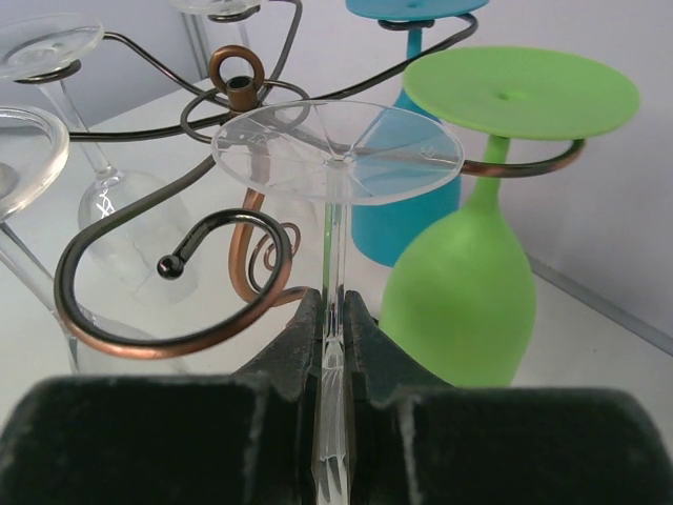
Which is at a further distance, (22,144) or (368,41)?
(368,41)

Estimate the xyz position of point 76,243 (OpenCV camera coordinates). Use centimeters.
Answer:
(-6.6, -0.2, 10.2)

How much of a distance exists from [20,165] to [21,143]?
1.2 centimetres

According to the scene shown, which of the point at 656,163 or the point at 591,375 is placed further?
the point at 591,375

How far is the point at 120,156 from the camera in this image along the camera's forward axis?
0.709m

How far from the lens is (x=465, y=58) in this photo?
159mm

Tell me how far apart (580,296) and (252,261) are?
1.446 feet

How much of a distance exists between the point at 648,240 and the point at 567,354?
145mm

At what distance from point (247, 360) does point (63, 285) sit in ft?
1.225

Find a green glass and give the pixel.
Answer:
(457, 285)

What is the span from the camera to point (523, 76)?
14.6 cm

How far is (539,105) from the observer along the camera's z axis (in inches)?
5.12

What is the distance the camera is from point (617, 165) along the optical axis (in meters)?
0.406

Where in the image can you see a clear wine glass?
(337,153)

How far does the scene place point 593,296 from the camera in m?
0.499

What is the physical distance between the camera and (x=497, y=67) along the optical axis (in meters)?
0.152

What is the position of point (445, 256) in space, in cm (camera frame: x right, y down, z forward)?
(4.6, 0.2, 18.1)

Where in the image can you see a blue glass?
(394,226)

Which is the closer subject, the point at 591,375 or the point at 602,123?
the point at 602,123

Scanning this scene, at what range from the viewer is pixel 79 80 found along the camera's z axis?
78.4 centimetres
